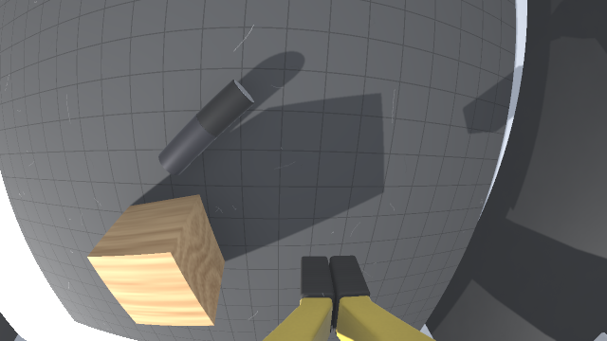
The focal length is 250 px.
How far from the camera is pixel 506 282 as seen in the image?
1.078 ft

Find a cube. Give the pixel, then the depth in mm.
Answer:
(162, 262), 80 mm

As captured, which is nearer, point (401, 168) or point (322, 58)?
point (322, 58)

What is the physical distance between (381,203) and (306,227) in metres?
0.046

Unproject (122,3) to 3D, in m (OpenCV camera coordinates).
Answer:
(-0.090, -0.083, 0.080)

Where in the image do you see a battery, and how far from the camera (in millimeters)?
(205, 127), 96 millimeters

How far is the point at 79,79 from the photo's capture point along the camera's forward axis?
0.290 ft

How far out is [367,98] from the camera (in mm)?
115

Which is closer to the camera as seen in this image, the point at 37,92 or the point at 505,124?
the point at 37,92

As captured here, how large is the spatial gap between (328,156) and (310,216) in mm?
35

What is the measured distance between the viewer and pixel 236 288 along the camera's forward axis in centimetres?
15.0

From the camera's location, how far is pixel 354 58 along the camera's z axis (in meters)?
0.107

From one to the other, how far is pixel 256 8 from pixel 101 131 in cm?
10.2

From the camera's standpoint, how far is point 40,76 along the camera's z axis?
0.080 m

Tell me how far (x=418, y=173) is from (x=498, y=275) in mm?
440

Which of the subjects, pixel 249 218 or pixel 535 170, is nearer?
pixel 249 218

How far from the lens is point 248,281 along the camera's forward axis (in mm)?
148

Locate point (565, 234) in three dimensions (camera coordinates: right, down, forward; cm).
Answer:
(42.2, 10.3, 22.7)

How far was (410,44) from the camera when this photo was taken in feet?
0.351
